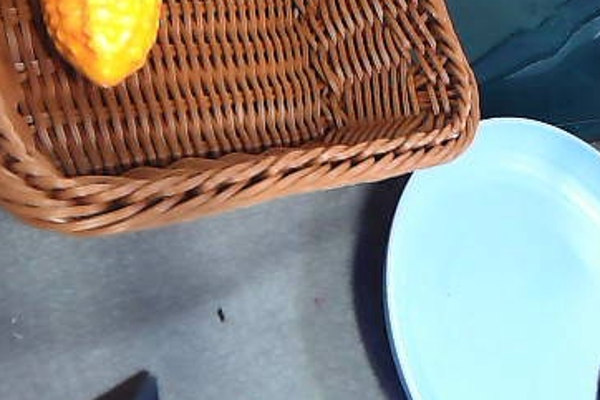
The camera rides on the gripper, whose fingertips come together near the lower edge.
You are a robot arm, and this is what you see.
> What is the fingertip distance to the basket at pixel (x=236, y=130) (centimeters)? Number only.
20.9
